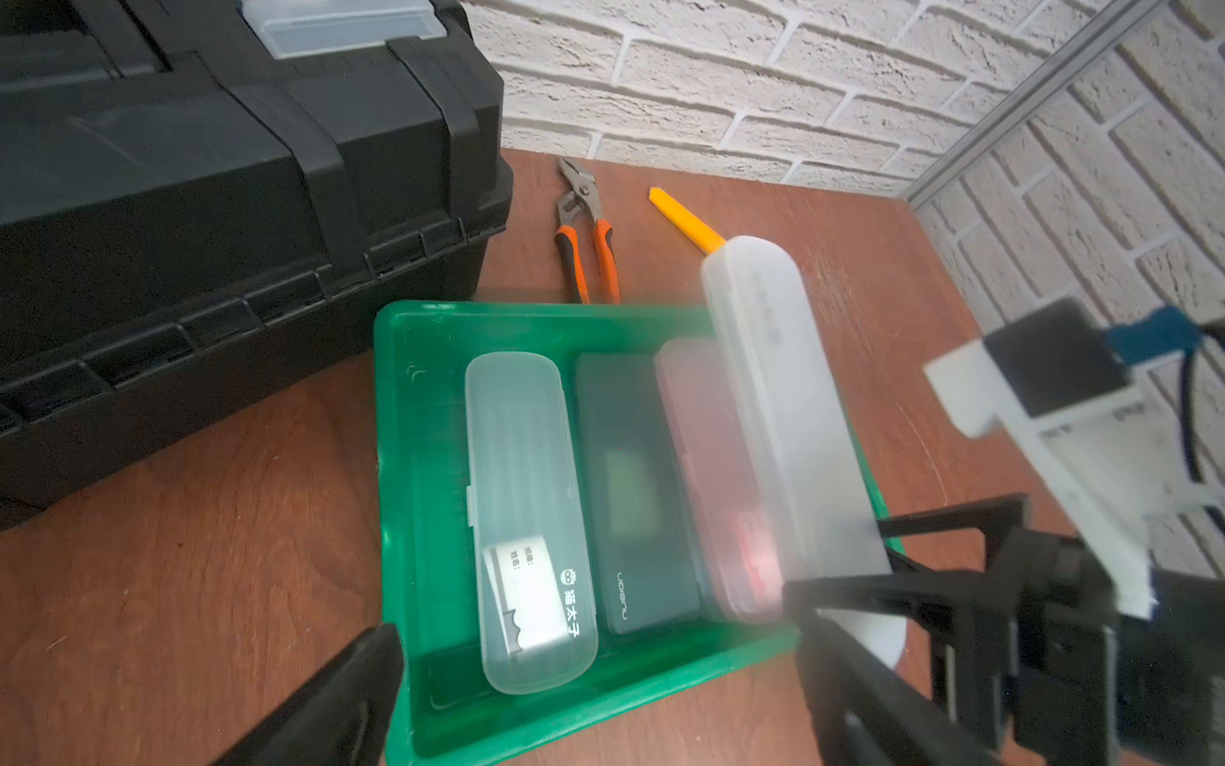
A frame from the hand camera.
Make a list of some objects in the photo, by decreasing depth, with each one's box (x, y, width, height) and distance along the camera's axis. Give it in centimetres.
1. orange handled pliers: [555, 158, 66, 146], 44.4 cm
2. dark gray case: [575, 354, 127, 280], 32.2 cm
3. green plastic tray: [375, 301, 421, 465], 25.3 cm
4. black toolbox: [0, 0, 512, 529], 16.8 cm

